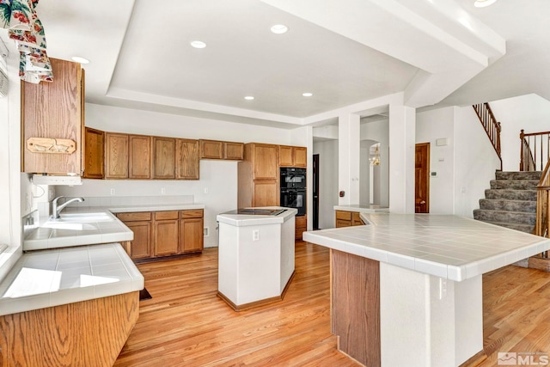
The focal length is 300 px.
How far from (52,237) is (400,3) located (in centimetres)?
284

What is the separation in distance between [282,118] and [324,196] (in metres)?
2.73

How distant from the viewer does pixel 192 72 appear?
144 inches

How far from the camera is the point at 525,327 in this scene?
8.66 feet

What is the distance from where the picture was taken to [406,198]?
4492 mm

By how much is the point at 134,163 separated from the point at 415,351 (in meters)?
4.50

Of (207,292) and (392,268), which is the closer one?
(392,268)

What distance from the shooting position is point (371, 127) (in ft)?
21.9

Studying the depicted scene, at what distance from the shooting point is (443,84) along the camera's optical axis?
135 inches

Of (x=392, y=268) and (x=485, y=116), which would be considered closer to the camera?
(x=392, y=268)

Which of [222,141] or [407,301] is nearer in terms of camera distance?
[407,301]

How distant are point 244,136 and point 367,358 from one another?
4.83 metres

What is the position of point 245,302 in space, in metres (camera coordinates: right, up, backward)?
(-0.29, -1.18, -2.99)

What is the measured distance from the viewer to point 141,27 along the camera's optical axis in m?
2.59

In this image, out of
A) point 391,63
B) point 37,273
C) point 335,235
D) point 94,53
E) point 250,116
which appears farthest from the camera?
point 250,116

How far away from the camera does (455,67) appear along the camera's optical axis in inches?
114

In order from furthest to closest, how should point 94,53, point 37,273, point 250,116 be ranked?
1. point 250,116
2. point 94,53
3. point 37,273

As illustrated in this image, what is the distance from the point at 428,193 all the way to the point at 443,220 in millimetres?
2853

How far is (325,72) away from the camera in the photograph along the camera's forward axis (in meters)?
3.67

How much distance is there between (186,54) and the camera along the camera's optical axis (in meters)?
3.14

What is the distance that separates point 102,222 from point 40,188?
102cm

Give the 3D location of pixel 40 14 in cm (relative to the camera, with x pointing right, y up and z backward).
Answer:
(-161, 117, -208)

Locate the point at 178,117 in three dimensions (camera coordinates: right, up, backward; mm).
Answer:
(-1749, 1197, -5453)
